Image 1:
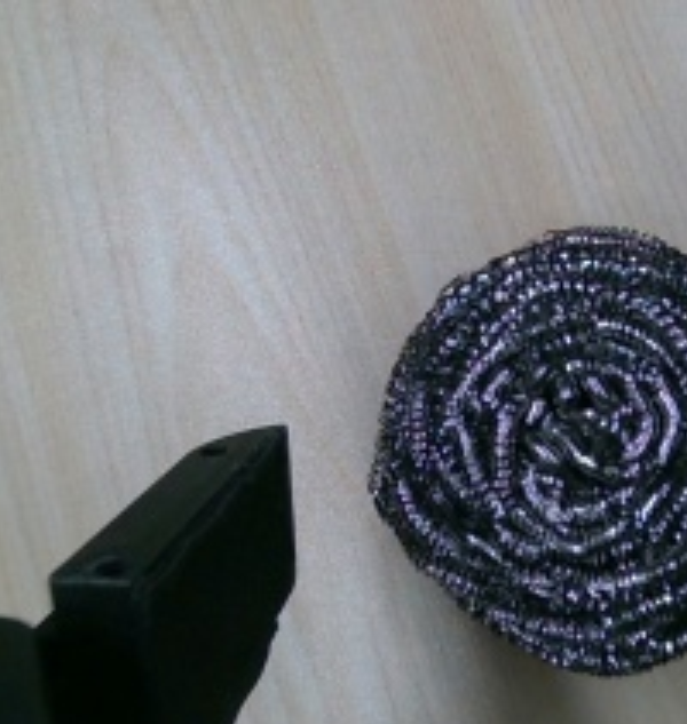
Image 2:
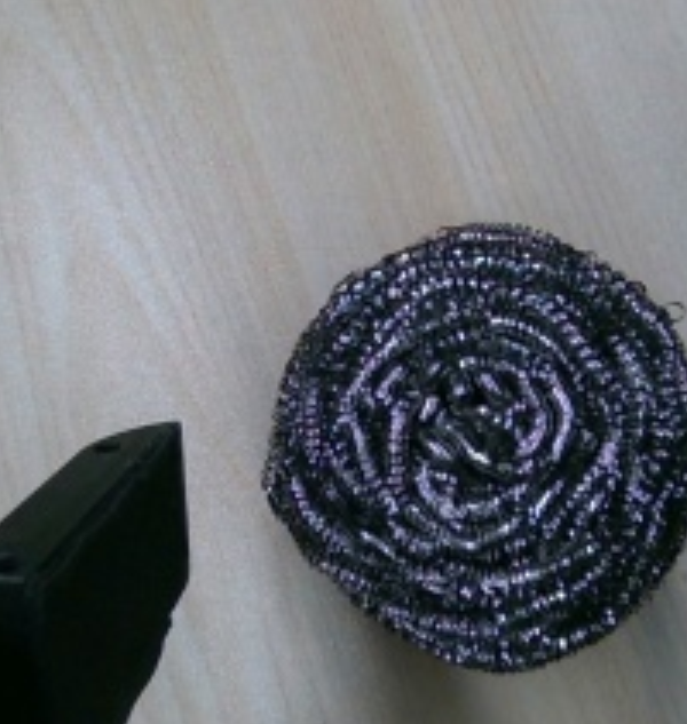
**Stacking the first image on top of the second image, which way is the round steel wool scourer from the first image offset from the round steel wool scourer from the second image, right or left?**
Right

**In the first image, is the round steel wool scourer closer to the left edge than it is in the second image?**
No

